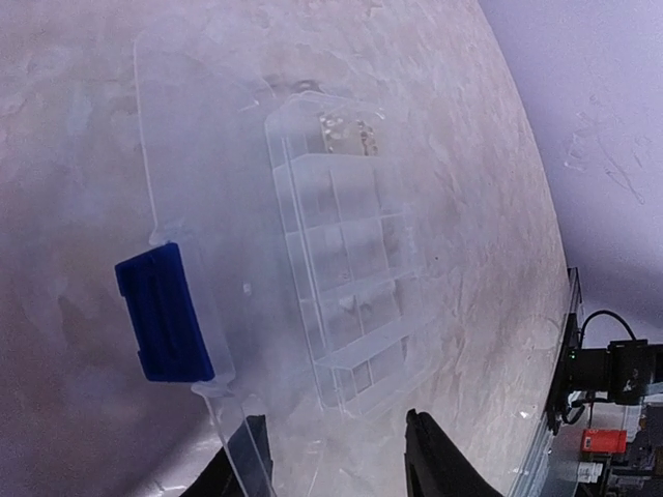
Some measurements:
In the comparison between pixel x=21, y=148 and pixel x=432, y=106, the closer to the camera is pixel x=21, y=148.
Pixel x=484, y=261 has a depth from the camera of 261mm.
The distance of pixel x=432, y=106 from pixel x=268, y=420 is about 217mm.
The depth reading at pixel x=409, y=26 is 233mm.
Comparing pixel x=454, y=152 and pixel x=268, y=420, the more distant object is pixel x=454, y=152.
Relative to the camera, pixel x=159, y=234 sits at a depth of 103mm.
